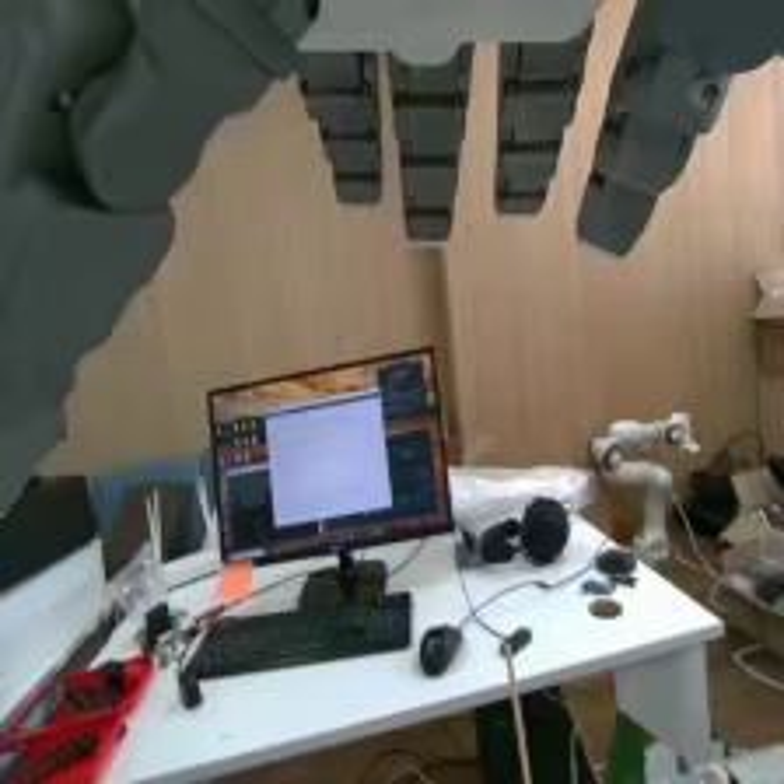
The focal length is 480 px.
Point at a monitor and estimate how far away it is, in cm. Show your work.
Location: (327, 460)
Opposite edges: (217, 475), (443, 443)
Span in pixels = sqrt((443 - 217)**2 + (475 - 443)**2) = 228 px
Real span ~ 51.1 cm
Distance = focal length * real span / span in pixels = 480 * 51.1 / 228 = 107.6 cm
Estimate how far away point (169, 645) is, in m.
0.981
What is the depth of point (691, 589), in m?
2.291
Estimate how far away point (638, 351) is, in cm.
270.9
